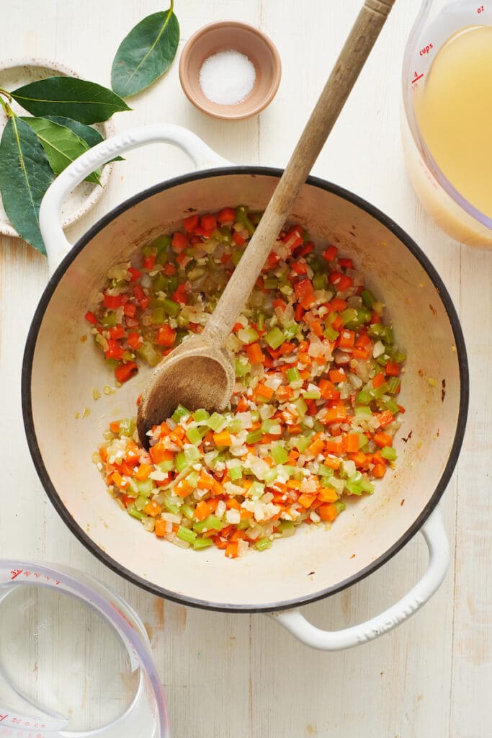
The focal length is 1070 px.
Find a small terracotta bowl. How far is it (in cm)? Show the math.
Location: (227, 42)
Endpoints: (184, 48), (277, 86)
Apparent span = √((277 − 184)² + (86 − 48)²) = 100 px
Actual span ≈ 6.6 cm
Distance from the camera = focal length × actual span / apparent span = 1070 × 6.6 / 100 = 70.6 cm
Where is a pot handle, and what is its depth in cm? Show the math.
Location: (101, 158)
Endpoints: (39, 219), (186, 129)
Apparent span = √((186 − 39)² + (219 − 129)²) = 172 px
Actual span ≈ 9.9 cm
Distance from the camera = focal length × actual span / apparent span = 1070 × 9.9 / 172 = 61.6 cm
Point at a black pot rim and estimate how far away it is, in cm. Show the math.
Location: (397, 543)
Endpoints: (29, 435), (464, 347)
Apparent span = √((464 − 29)² + (435 − 347)²) = 444 px
Actual span ≈ 25.4 cm
Distance from the camera = focal length × actual span / apparent span = 1070 × 25.4 / 444 = 61.2 cm
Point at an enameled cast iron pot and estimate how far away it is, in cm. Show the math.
Location: (85, 369)
Endpoints: (52, 184), (428, 597)
Apparent span = √((428 − 52)² + (597 − 184)²) = 559 px
Actual span ≈ 34.0 cm
Distance from the camera = focal length × actual span / apparent span = 1070 × 34.0 / 559 = 65.1 cm
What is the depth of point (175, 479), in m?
0.67
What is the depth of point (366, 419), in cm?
68.3
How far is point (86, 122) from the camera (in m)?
0.69
